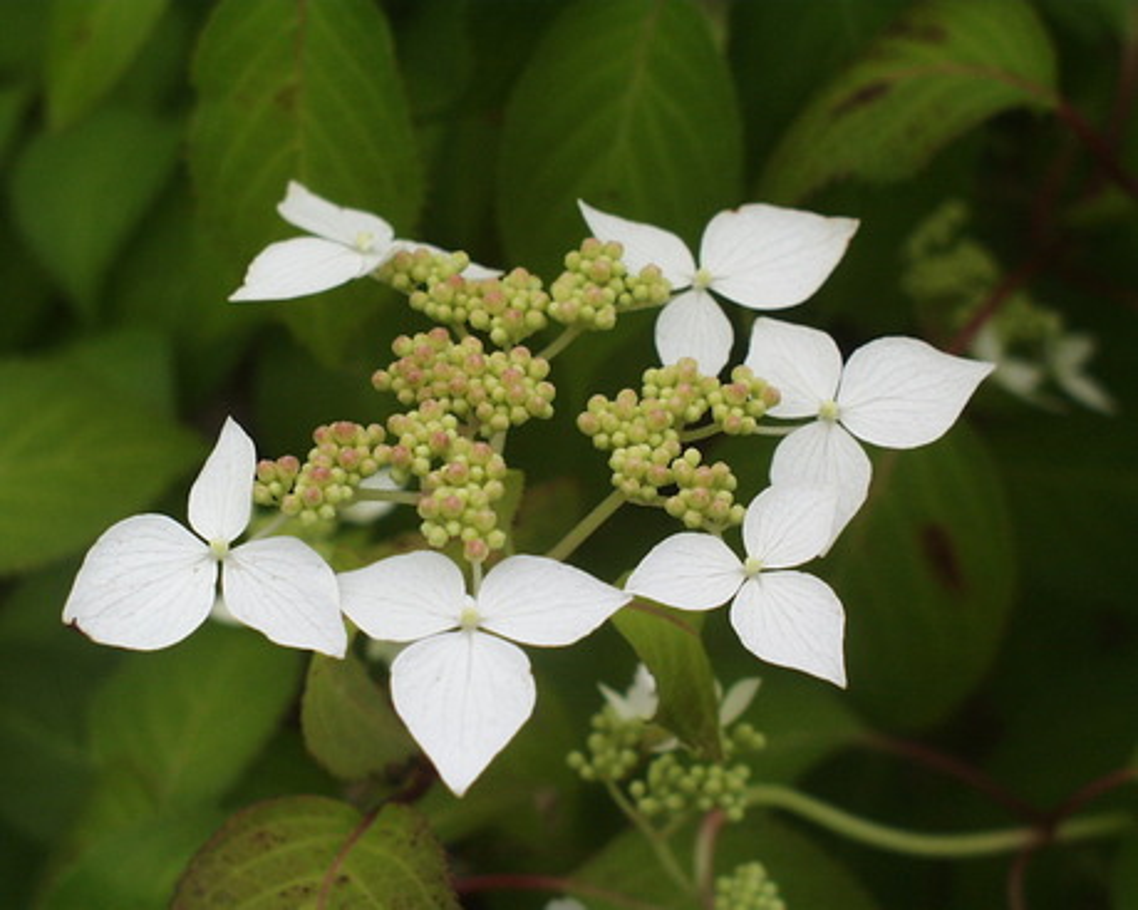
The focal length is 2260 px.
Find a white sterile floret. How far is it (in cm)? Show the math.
Pixel: (469, 645)
Edges: (392, 685), (598, 581)
Size in pixels = sqrt((598 - 392)^2 + (685 - 581)^2) = 231 px
Physical size: about 2.5 cm
Distance from the camera = focal length * physical size / size in pixels = 2260 * 2.5 / 231 = 24.5 cm
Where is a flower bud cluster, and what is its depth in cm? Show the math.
Pixel: (663, 440)
Edges: (608, 464), (777, 400)
Size in pixels = sqrt((777 - 608)^2 + (464 - 400)^2) = 181 px
Physical size: about 2.1 cm
Distance from the camera = focal length * physical size / size in pixels = 2260 * 2.1 / 181 = 26.2 cm
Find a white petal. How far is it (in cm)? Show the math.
Pixel: (462, 700)
Edges: (459, 794), (464, 633)
Size in pixels = sqrt((464 - 459)^2 + (794 - 633)^2) = 161 px
Physical size: about 1.7 cm
Distance from the camera = focal length * physical size / size in pixels = 2260 * 1.7 / 161 = 23.9 cm
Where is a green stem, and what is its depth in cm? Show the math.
Pixel: (933, 839)
Edges: (749, 799), (1131, 824)
Size in pixels = sqrt((1131 - 749)^2 + (824 - 799)^2) = 383 px
Physical size: about 5.6 cm
Distance from the camera = focal length * physical size / size in pixels = 2260 * 5.6 / 383 = 33.0 cm
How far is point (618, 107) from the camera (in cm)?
32.8
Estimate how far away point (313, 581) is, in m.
0.242
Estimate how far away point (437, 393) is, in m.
0.264
